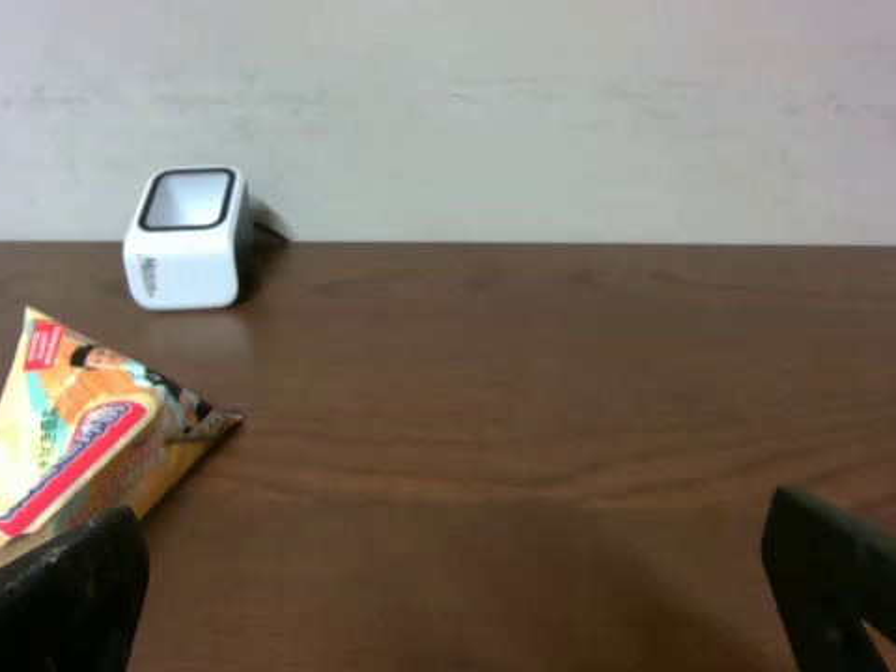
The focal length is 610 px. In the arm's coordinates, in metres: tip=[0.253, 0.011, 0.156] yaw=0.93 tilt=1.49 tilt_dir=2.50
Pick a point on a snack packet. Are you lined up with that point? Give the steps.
Snack packet: pixel (101, 430)
Spot straight below the gripper: below the image
Offset right in the image ≈ -0.165 m
Offset up in the image ≈ 0.163 m
Image right, in the arm's axes = (cos(yaw), sin(yaw)) = (cos(0.93), sin(0.93)) = (0.598, 0.802)
Image up, in the arm's axes = (-sin(yaw), cos(yaw)) = (-0.802, 0.598)
Move = offset right × image right + offset up × image up = -0.165 × (0.598, 0.802) + 0.163 × (-0.802, 0.598) = (-0.229, -0.035) m
Target = tip + move = (0.253, 0.011) + (-0.229, -0.035) = (0.024, -0.024) m
Length of the move = √((-0.229)² + (-0.035)²) = 0.232 m
Lined up (within 0.02 m)? 0.232 ≥ 0.02, so no
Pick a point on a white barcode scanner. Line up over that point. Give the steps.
White barcode scanner: pixel (189, 239)
Spot straight below the gripper: below the image
Offset right in the image ≈ -0.198 m
Offset up in the image ≈ 0.375 m
Image right, in the arm's axes = (cos(yaw), sin(yaw)) = (cos(0.93), sin(0.93)) = (0.598, 0.802)
Image up, in the arm's axes = (-sin(yaw), cos(yaw)) = (-0.802, 0.598)
Move = offset right × image right + offset up × image up = -0.198 × (0.598, 0.802) + 0.375 × (-0.802, 0.598) = (-0.419, 0.065) m
Target = tip + move = (0.253, 0.011) + (-0.419, 0.065) = (-0.166, 0.076) m
Length of the move = √((-0.419)² + 0.065²) = 0.424 m
Lined up before moving (within 0.02 m)? 0.424 ≥ 0.02, so no
